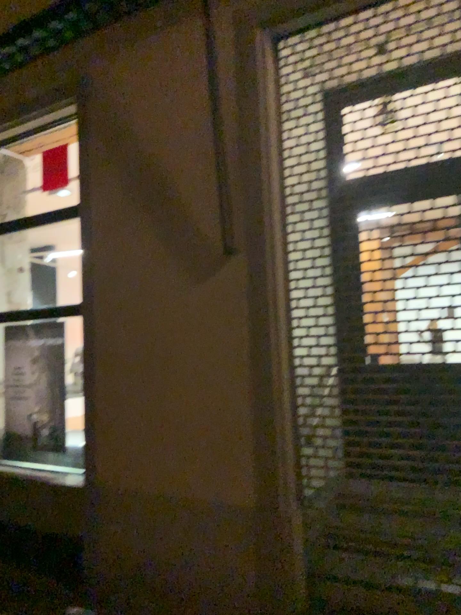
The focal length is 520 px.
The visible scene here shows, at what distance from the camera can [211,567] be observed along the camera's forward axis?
3297 mm

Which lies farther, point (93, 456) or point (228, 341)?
point (93, 456)

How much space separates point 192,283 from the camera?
351cm

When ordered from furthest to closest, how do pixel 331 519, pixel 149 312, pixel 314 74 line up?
pixel 149 312
pixel 314 74
pixel 331 519

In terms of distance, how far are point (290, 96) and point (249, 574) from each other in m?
3.04

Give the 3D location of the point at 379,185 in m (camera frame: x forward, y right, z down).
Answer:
(3.05, 0.89, -0.68)

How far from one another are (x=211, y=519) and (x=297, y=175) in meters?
2.29

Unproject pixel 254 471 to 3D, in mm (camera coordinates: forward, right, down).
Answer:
(3203, 156, 1055)

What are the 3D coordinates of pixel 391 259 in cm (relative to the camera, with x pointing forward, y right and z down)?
(299, 94, -24)

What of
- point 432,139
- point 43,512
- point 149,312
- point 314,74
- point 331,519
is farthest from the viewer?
point 43,512

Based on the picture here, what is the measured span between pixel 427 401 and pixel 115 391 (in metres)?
2.17

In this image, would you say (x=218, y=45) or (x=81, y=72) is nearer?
(x=218, y=45)

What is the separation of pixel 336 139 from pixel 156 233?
138cm

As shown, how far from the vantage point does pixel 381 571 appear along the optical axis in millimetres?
2939

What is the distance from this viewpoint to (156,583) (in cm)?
348

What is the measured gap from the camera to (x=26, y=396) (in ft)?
15.2

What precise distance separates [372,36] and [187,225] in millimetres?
1665

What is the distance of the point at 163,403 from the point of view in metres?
3.58

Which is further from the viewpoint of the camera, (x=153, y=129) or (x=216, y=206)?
(x=153, y=129)

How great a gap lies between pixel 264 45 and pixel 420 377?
2279 mm

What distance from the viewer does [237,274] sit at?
130 inches

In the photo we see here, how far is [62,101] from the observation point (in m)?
4.35

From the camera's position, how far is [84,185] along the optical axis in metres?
4.08
